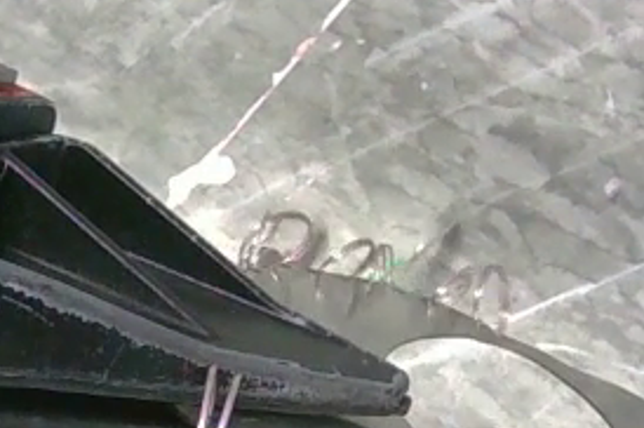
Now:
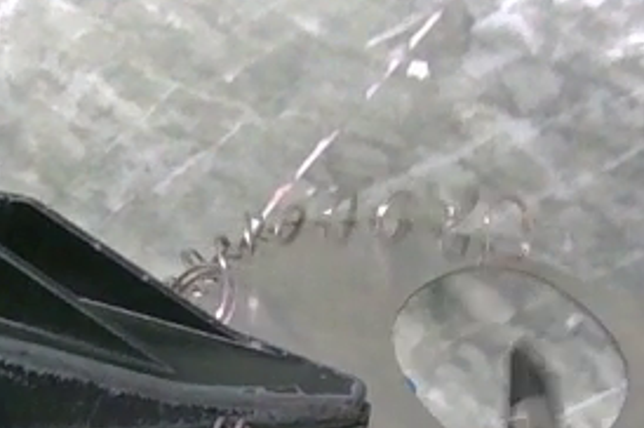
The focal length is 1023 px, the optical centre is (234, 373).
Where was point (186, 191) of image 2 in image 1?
[204, 45]
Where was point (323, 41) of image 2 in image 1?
out of view
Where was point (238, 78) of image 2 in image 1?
out of view
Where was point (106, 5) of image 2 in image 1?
out of view
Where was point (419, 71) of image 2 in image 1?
out of view
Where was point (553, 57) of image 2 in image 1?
out of view
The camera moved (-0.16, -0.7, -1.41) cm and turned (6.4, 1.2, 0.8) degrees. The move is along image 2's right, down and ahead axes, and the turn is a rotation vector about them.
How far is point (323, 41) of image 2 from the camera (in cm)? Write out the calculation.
In image 1: out of view, so can't triangulate
Depth ≈ 40.0 cm
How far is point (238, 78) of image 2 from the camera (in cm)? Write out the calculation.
In image 1: out of view, so can't triangulate
Depth ≈ 41.2 cm
